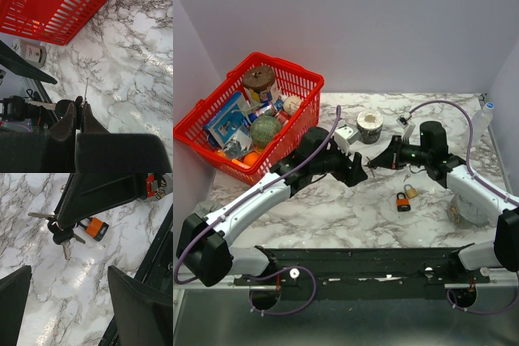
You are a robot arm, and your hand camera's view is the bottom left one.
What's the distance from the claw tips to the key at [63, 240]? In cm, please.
2.8
